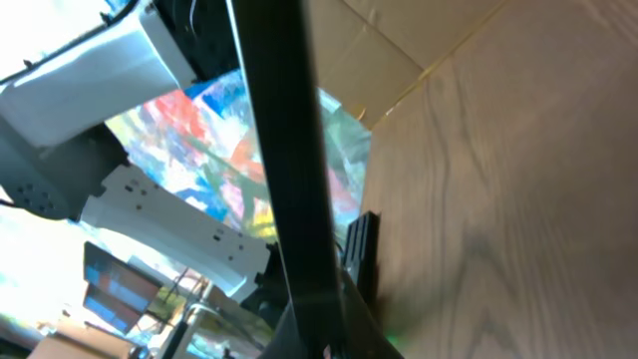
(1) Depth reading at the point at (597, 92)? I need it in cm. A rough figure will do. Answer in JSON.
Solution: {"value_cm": 33}
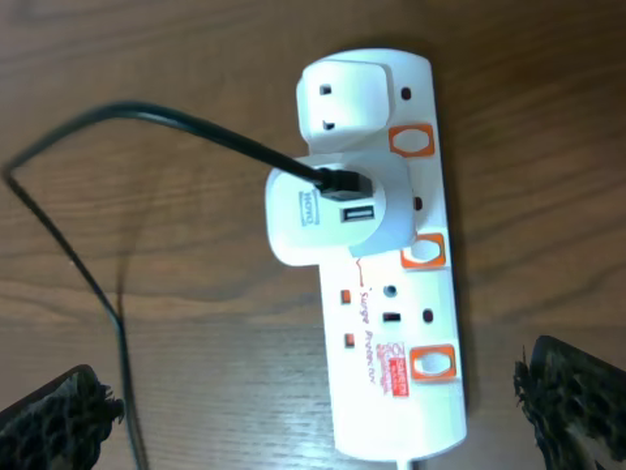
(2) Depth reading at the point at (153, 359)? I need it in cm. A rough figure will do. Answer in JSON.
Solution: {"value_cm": 29}
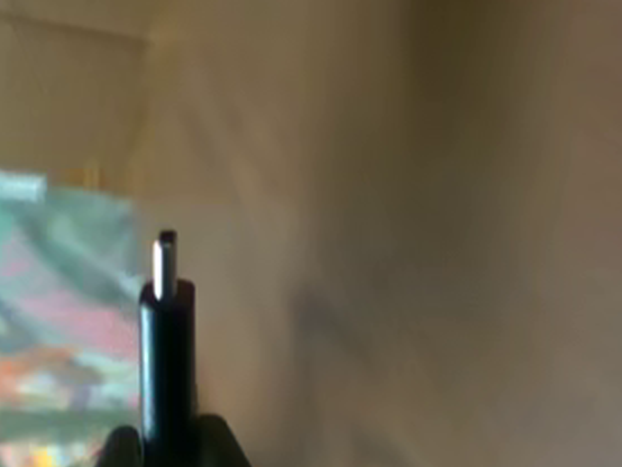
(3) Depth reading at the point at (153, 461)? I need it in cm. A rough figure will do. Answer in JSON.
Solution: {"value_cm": 9}
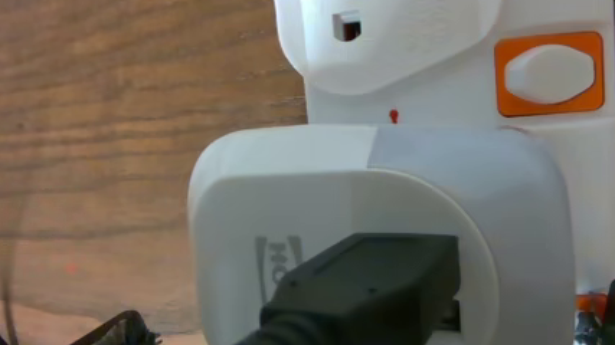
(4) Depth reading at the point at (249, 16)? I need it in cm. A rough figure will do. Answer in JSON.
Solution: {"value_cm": 14}
